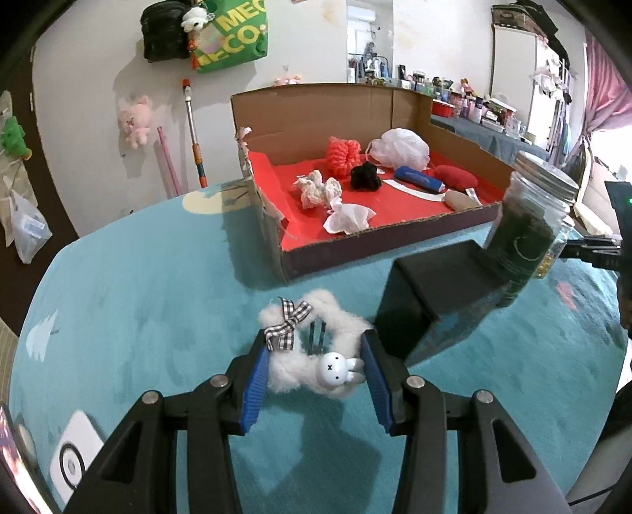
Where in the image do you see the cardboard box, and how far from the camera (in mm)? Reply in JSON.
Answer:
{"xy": [379, 237], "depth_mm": 192}

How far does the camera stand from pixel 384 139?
345 millimetres

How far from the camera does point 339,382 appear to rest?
98 millimetres

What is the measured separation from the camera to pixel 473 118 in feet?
3.149

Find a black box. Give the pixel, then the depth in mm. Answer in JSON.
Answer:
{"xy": [439, 285], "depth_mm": 107}

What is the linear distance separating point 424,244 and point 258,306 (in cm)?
17.2

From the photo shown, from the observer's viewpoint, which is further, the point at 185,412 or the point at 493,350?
the point at 493,350

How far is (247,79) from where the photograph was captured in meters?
0.841

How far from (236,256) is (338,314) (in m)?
0.138

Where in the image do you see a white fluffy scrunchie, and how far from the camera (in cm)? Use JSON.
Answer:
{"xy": [312, 352], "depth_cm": 11.8}

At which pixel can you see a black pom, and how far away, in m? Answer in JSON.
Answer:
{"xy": [365, 176], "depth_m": 0.280}

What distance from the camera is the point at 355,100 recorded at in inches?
13.02

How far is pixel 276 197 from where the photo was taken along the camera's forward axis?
0.251 metres

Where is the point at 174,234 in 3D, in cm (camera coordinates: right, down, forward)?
(-17.5, -5.0, 25.9)

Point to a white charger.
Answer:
(73, 455)

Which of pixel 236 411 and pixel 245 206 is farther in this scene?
pixel 245 206

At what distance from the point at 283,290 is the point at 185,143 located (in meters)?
1.171

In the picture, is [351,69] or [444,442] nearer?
[444,442]

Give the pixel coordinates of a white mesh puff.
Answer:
[401, 146]

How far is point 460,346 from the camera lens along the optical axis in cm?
15.0

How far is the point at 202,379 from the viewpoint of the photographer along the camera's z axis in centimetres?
13.9

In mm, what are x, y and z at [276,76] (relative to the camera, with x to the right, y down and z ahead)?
(-196, -963, 878)

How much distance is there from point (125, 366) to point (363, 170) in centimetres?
32.7
